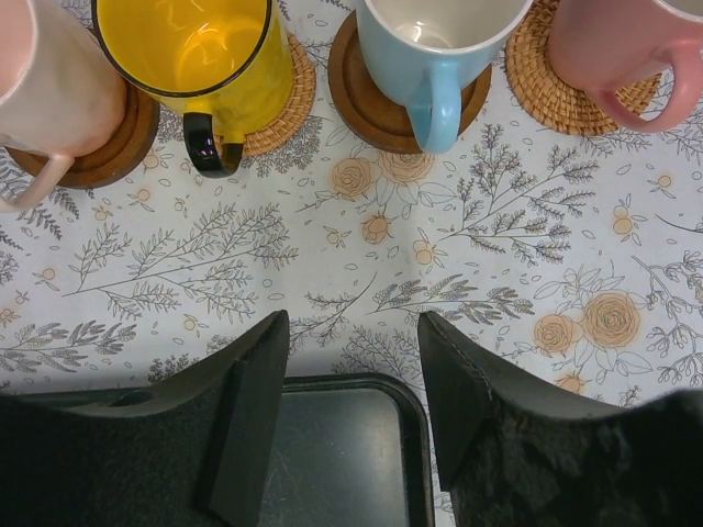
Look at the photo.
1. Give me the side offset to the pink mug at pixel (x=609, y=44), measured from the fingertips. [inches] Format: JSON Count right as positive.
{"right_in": 5.3}
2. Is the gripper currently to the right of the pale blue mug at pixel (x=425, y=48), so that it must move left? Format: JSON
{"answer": false}
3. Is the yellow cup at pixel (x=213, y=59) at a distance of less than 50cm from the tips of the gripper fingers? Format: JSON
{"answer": true}
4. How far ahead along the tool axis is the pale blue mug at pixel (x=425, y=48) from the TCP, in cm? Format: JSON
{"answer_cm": 11.1}
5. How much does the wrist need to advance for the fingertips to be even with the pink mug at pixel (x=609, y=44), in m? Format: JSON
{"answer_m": 0.153}
